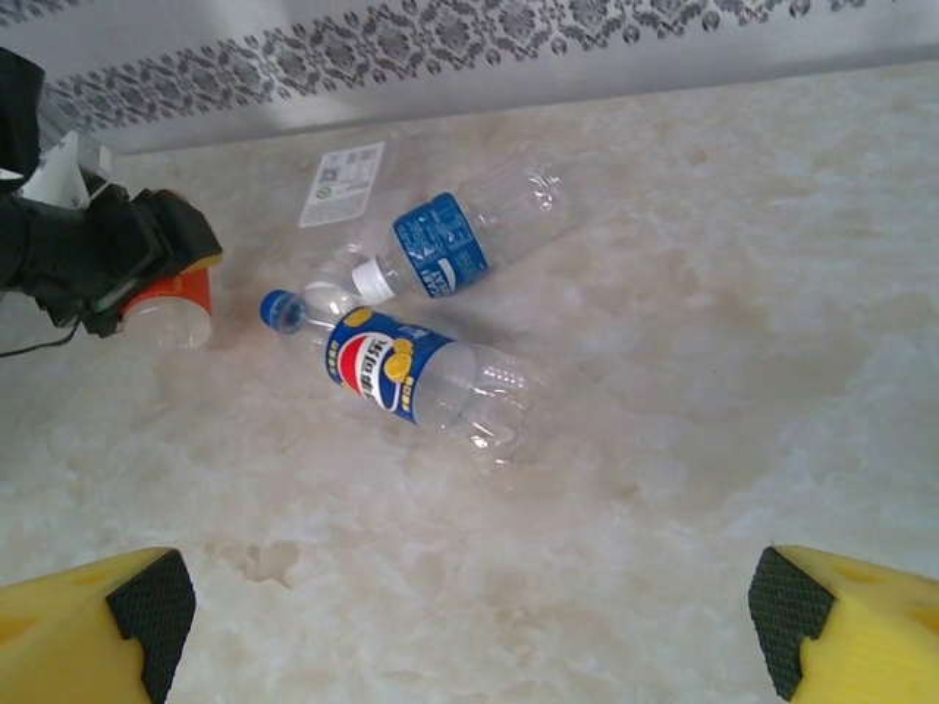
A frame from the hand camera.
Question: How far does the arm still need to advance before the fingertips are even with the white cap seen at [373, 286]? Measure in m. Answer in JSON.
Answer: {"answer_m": 0.314}

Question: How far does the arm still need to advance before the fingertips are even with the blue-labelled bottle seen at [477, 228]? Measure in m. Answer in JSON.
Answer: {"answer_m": 0.335}

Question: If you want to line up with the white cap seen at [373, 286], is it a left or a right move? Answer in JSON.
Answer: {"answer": "left"}

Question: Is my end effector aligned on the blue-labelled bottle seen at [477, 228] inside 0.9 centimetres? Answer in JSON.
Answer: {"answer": false}

